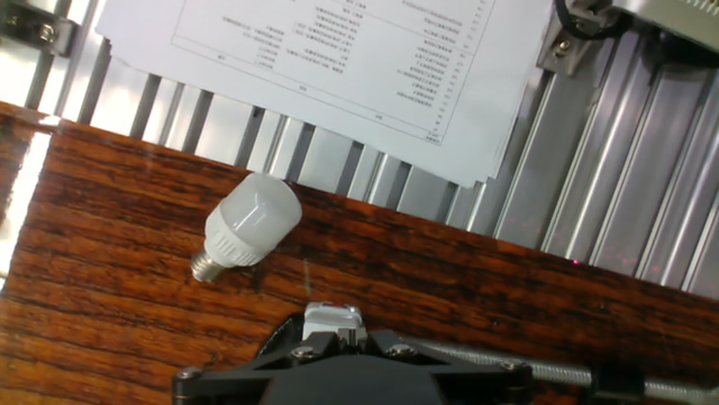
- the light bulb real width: 4.6 centimetres
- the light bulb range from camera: 33.1 centimetres
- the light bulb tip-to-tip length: 9.6 centimetres
